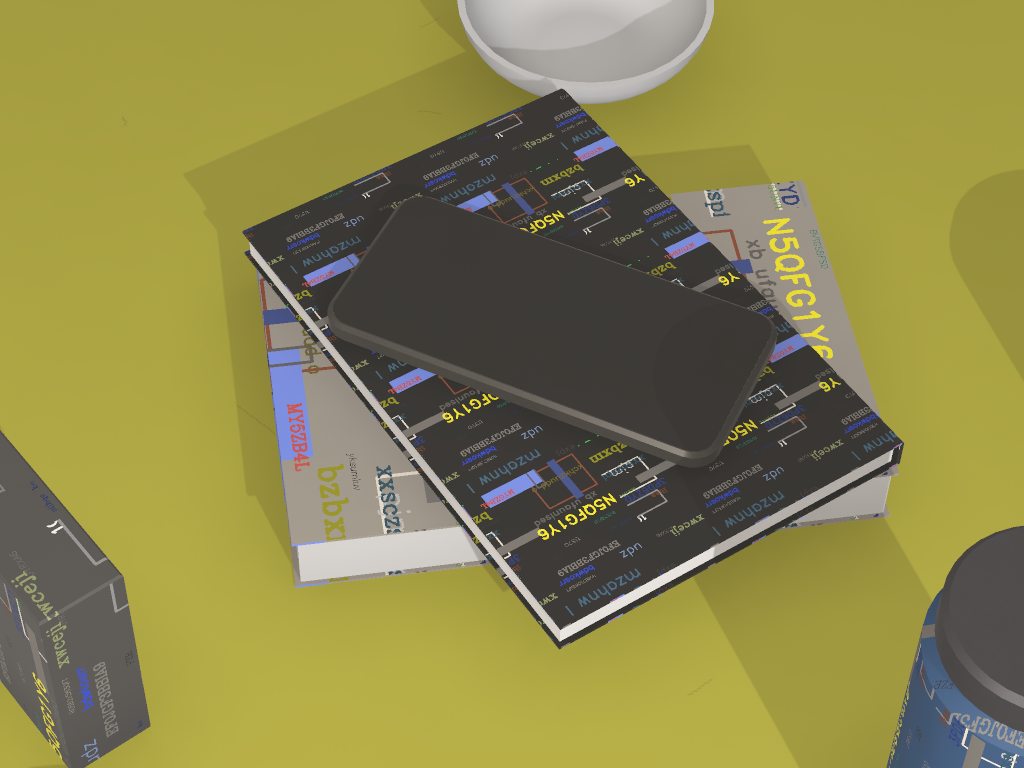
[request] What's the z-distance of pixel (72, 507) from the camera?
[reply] 34.0 inches
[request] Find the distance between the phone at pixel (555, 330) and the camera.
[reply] 33.9 inches
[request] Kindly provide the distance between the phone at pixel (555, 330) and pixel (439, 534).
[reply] 3.3 inches
